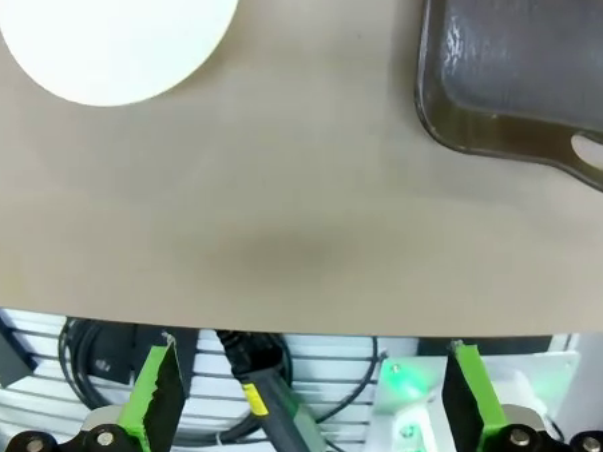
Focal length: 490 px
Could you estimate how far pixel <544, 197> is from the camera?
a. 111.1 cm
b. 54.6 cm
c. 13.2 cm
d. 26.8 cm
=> d.
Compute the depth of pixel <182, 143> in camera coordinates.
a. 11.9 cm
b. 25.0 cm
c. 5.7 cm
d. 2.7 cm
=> b.
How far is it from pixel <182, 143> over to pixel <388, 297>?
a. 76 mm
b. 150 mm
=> b.
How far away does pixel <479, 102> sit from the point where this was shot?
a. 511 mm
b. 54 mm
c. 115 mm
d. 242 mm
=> d.
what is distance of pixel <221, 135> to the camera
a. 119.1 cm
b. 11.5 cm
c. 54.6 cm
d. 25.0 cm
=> d.
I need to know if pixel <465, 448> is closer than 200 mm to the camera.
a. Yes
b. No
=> a.
